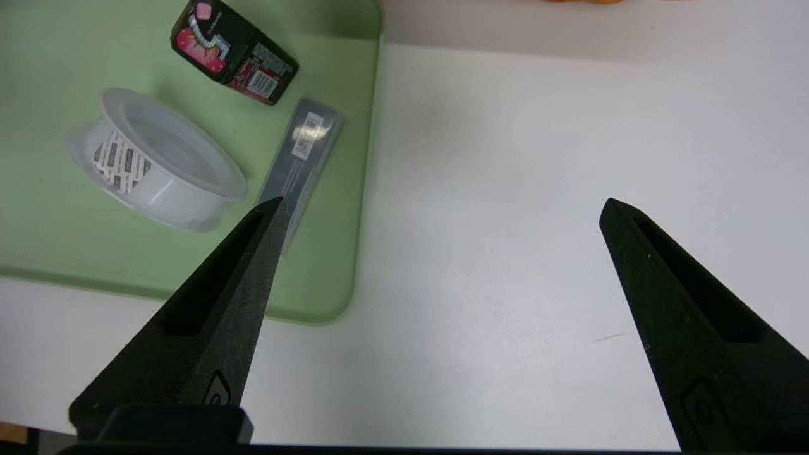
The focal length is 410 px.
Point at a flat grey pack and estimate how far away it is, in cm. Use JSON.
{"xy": [302, 157], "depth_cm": 31.2}
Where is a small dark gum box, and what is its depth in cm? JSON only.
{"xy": [234, 52], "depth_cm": 24.4}
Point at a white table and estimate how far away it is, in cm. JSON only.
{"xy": [537, 157], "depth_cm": 31.1}
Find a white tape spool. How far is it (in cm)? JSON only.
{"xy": [155, 167], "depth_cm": 24.0}
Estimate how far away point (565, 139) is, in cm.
30.8
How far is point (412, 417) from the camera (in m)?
0.335
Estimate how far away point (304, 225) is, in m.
0.330
